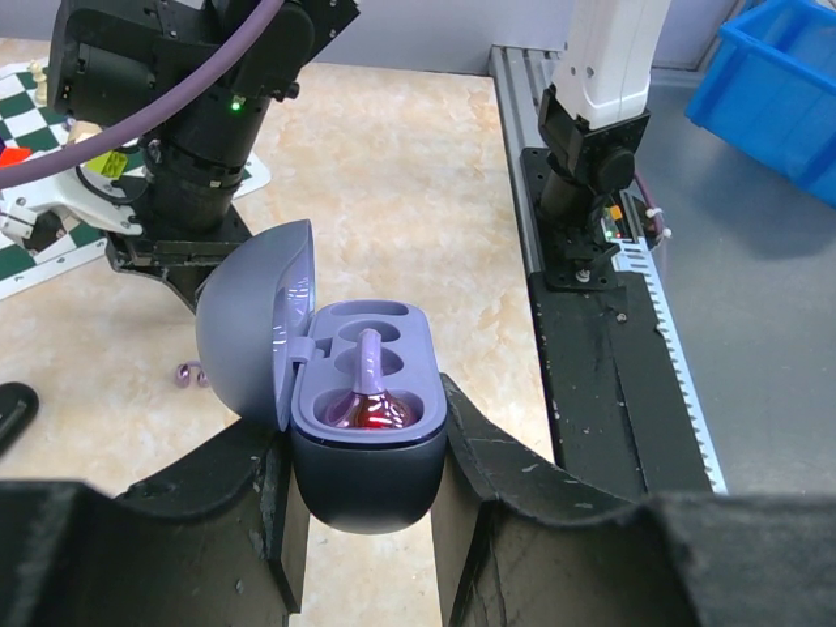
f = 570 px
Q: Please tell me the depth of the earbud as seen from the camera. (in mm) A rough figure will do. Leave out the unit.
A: 458
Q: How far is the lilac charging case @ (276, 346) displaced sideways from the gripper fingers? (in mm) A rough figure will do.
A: left 15
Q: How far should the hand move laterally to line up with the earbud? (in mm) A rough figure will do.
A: left 152
